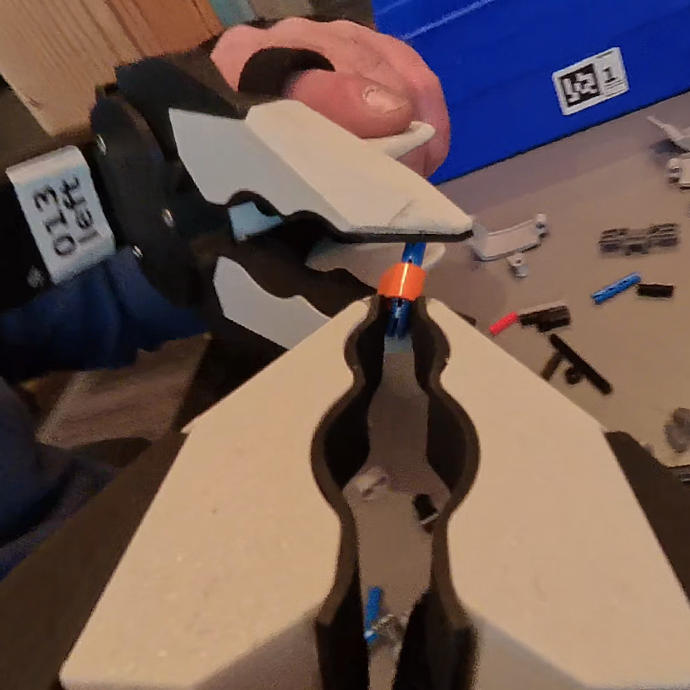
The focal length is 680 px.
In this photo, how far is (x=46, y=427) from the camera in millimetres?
2090

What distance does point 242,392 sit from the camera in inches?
4.09

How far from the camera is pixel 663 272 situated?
0.312 metres

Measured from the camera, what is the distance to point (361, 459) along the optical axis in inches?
4.19

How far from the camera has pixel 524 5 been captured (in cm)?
39.1

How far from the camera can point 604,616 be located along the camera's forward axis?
6.7cm

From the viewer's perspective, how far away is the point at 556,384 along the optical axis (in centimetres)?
29.4

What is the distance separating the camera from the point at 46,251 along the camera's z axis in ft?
0.787

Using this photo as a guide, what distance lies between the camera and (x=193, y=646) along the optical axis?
6.7 centimetres
